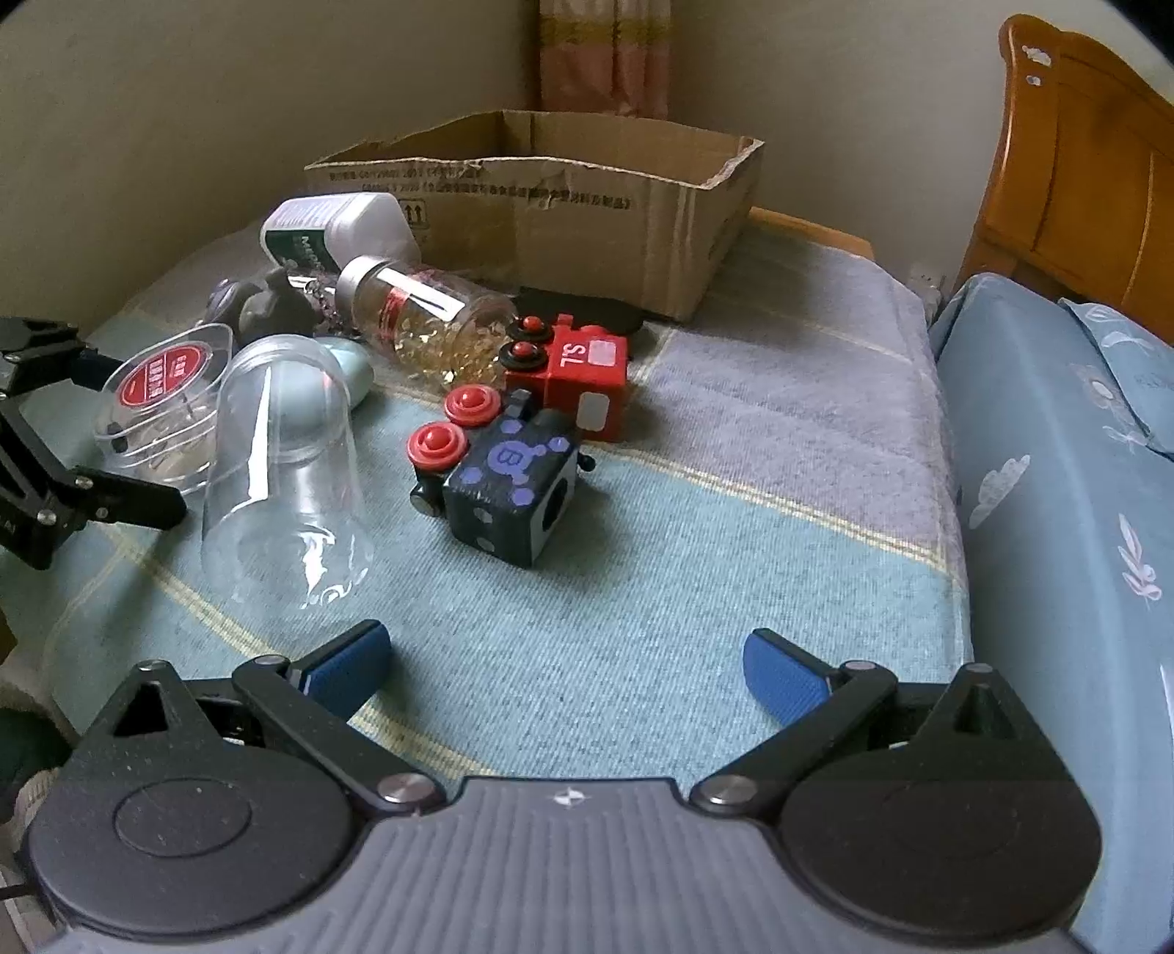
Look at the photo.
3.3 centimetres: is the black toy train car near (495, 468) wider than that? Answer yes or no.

Yes.

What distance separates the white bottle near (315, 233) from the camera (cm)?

24.1 centimetres.

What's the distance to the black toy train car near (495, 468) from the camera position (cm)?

15.7 centimetres.

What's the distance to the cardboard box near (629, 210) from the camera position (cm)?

23.1 centimetres.

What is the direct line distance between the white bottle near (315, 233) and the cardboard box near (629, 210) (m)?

0.161 metres.

